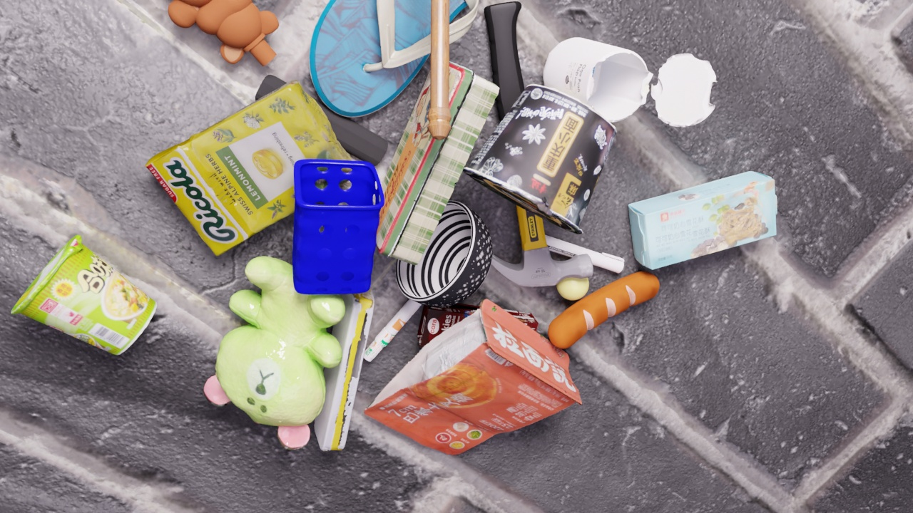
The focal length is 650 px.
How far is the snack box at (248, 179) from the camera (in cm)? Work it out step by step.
Endpoints: (177, 208), (329, 120)
Physical span ≈ 18.4 cm
Span in pixels = √((329 − 177)² + (208 − 120)²) = 176 px
Distance = focal length × physical span / span in pixels = 650 × 18.4 / 176 = 68.0 cm
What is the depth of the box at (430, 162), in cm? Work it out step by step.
Endpoints: (469, 68), (385, 254)
Physical span ≈ 21.5 cm
Span in pixels = √((469 − 385)² + (254 − 68)²) = 204 px
Distance = focal length × physical span / span in pixels = 650 × 21.5 / 204 = 68.5 cm
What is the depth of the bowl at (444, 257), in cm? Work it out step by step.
Endpoints: (479, 216), (407, 298)
Physical span ≈ 12.4 cm
Span in pixels = √((479 − 407)² + (298 − 216)²) = 109 px
Distance = focal length × physical span / span in pixels = 650 × 12.4 / 109 = 73.9 cm
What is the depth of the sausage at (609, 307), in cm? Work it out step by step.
Endpoints: (549, 339), (656, 276)
Physical span ≈ 15.5 cm
Span in pixels = √((656 − 549)² + (339 − 276)²) = 124 px
Distance = focal length × physical span / span in pixels = 650 × 15.5 / 124 = 81.2 cm
